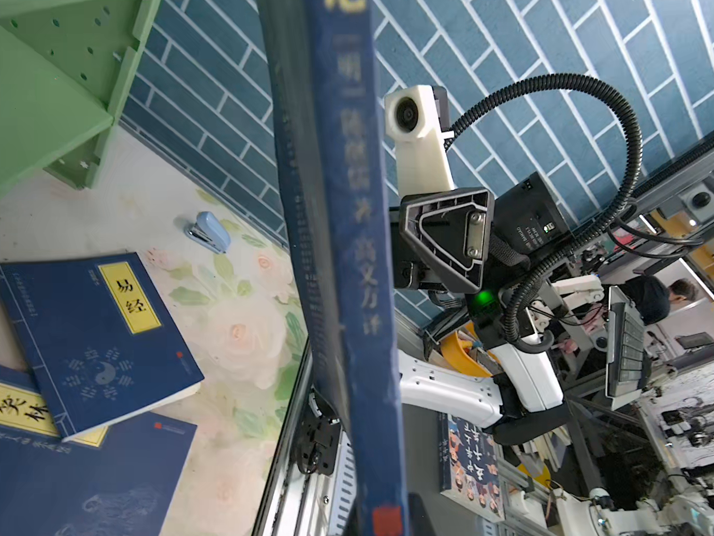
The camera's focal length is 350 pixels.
To reach the dark blue book at (110, 360), the shelved book at (469, 467) would have to move horizontally in the image, toward the left.
Pushing the dark blue book at (110, 360) to the shelved book at (469, 467) moves it, in depth from the camera, farther
the on-screen vertical direction for getting the dark blue book at (110, 360) to the shelved book at (469, 467) is down
